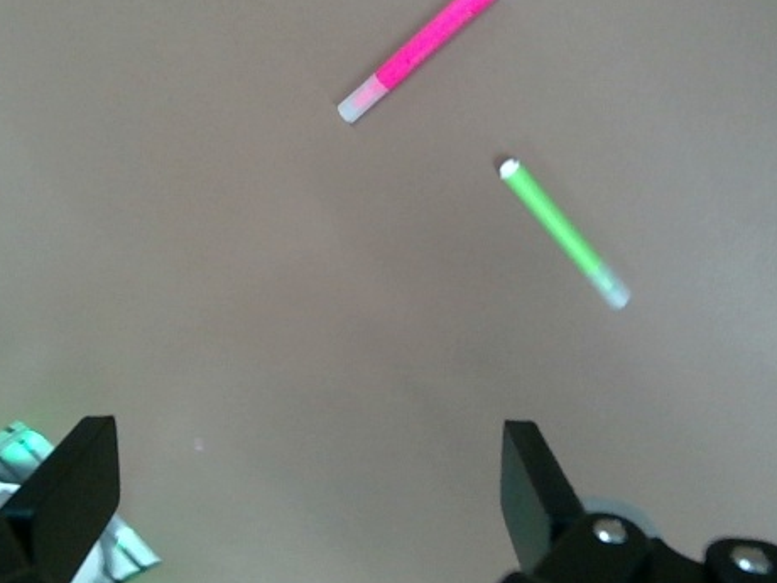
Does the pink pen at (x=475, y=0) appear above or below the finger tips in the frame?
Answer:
In the frame, the pink pen at (x=475, y=0) is above the finger tips.
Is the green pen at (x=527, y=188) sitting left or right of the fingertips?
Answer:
right
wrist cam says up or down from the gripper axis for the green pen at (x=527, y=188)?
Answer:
Looks like up.
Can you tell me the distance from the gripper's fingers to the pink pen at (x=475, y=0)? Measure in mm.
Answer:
The fingertips are 319 millimetres from the pink pen at (x=475, y=0).
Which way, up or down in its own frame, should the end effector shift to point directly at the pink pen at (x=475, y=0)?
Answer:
For pointing at the pink pen at (x=475, y=0), the required vertical shift in the gripper's own frame is up.
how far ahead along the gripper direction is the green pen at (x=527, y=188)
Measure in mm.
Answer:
Roughly 287 millimetres.
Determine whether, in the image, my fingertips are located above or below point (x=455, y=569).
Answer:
The fingertips appear above point (x=455, y=569) in the image.
